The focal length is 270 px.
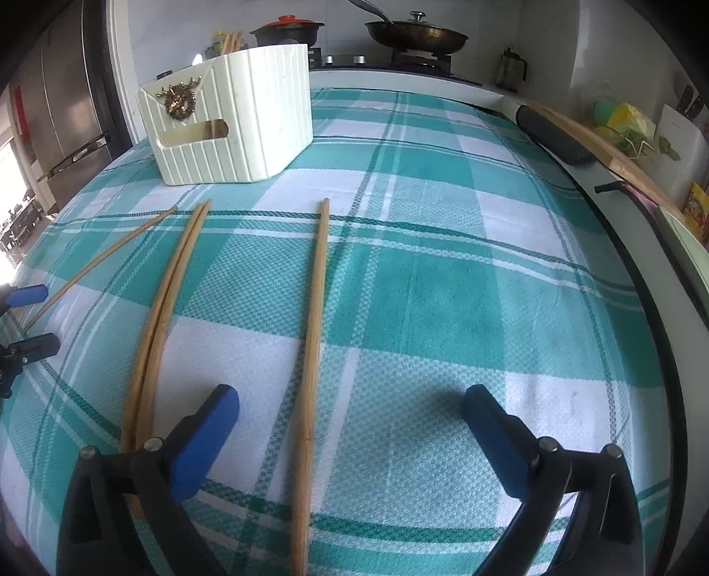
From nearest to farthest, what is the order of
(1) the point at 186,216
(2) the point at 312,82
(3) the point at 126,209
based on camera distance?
(1) the point at 186,216 → (3) the point at 126,209 → (2) the point at 312,82

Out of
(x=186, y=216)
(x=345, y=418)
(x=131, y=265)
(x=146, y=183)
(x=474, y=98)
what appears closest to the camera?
(x=345, y=418)

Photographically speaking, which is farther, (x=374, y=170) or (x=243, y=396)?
(x=374, y=170)

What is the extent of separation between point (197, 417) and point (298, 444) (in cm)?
4.2

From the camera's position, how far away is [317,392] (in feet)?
0.373

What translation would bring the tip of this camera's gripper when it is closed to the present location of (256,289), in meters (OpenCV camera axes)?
(-0.054, -0.046, 0.018)

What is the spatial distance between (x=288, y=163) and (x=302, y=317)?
18.2cm

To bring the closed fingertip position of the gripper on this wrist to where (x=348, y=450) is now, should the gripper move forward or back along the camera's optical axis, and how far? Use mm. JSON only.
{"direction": "back", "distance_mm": 30}

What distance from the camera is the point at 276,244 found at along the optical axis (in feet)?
0.560

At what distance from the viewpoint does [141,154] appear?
35.1 centimetres

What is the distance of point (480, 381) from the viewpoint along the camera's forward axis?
11.4 centimetres

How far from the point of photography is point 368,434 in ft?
0.337

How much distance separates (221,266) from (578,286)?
0.252m

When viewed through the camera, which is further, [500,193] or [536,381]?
[500,193]

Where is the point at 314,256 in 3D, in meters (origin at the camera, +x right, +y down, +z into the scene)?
(-0.021, -0.030, 0.162)

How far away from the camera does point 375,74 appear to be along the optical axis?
0.457 m

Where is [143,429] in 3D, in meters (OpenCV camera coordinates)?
(-0.101, 0.060, 0.095)

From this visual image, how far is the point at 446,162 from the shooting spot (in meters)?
0.247

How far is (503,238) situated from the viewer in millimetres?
175

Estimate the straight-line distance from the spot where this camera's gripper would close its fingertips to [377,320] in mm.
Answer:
32

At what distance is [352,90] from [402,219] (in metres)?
0.529

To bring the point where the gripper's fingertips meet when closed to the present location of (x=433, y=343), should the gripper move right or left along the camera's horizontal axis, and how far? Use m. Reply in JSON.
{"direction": "right", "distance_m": 0.039}

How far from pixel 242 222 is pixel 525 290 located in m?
0.201

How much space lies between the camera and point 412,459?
0.096 meters

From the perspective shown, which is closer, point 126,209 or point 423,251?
point 423,251

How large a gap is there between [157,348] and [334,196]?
16.4cm

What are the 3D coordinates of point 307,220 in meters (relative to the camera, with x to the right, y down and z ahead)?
(-0.030, -0.060, 0.184)
